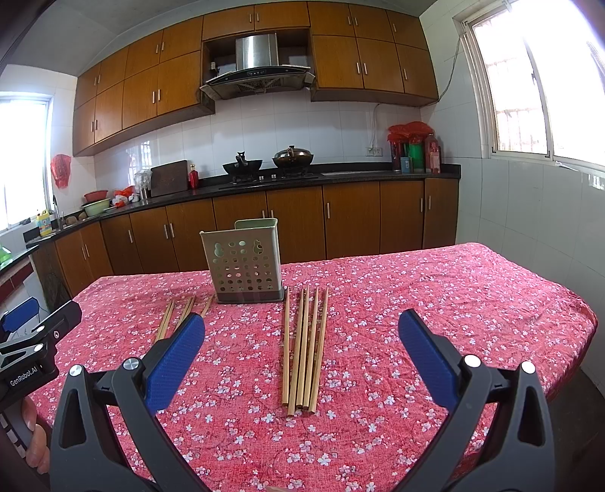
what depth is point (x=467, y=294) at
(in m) 0.35 m
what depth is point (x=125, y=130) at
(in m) 1.43 m
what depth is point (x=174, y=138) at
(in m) 1.82 m
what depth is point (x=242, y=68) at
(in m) 1.42 m
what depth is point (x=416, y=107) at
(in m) 1.86 m
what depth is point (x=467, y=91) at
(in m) 1.13 m
